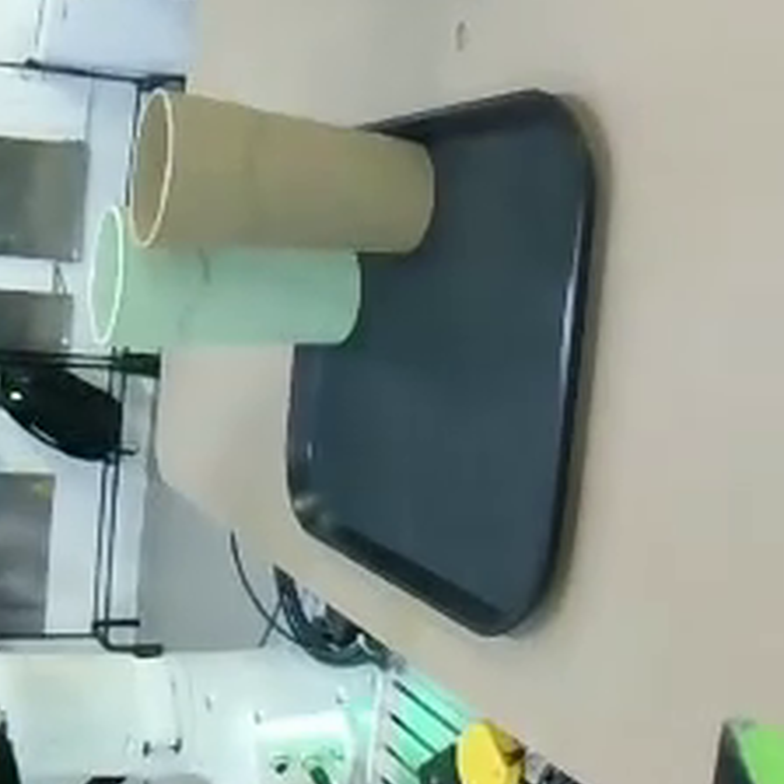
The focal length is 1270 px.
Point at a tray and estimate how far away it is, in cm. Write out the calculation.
Position in the image: (432, 425)
Opposite edges: (415, 592), (465, 105)
Apparent size = √((465 - 415)² + (592 - 105)²) = 490 px
Physical size ≈ 26.4 cm
Distance = focal length · physical size / apparent size = 1270 · 26.4 / 490 = 68.4 cm
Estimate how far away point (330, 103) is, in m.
0.87
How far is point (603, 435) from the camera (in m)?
0.55
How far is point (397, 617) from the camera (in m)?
0.72
